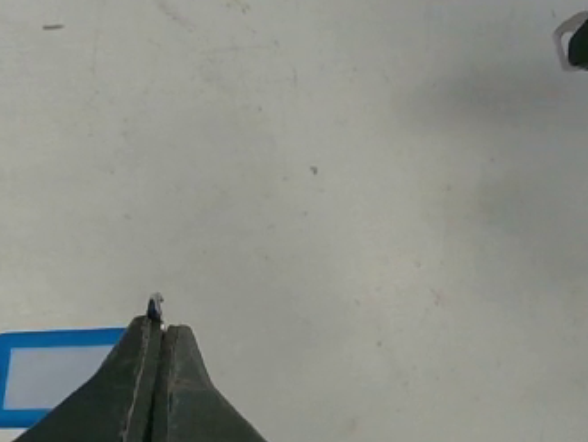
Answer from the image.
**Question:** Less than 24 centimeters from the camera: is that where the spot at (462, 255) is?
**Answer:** no

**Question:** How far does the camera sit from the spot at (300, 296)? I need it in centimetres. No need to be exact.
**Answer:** about 41 centimeters

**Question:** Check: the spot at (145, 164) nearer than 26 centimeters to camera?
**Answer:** no

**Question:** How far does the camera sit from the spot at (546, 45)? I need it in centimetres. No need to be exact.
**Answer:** about 55 centimeters

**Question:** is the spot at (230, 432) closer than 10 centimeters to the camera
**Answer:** yes

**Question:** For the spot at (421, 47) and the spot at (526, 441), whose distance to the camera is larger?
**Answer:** the spot at (421, 47)

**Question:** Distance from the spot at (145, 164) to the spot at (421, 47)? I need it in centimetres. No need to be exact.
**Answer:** about 22 centimeters

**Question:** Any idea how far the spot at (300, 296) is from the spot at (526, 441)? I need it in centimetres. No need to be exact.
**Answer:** about 16 centimeters

